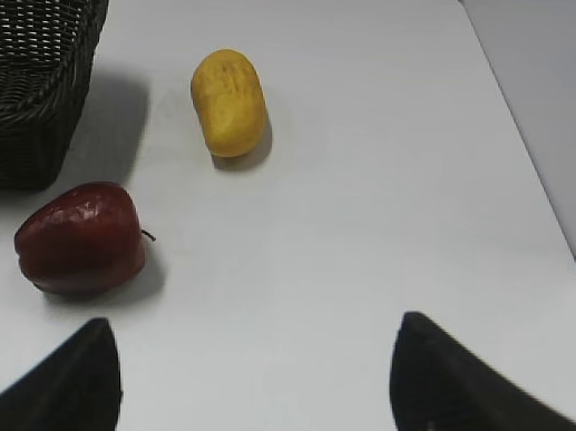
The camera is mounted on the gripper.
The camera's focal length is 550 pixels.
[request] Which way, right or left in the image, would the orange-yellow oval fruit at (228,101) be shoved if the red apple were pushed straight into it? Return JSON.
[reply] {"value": "right"}
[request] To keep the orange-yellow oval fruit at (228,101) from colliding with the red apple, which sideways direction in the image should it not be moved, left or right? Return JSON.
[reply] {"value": "left"}
